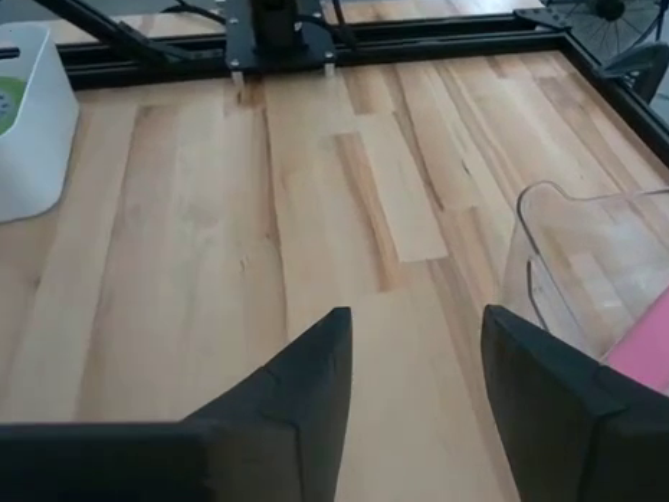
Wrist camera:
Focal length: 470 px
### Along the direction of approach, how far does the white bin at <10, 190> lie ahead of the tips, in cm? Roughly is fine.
Roughly 27 cm.

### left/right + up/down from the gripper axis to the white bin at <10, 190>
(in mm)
305 mm left, then 33 mm down.

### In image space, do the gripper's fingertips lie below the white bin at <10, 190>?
Yes.

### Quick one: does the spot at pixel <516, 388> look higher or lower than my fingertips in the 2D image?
Lower.

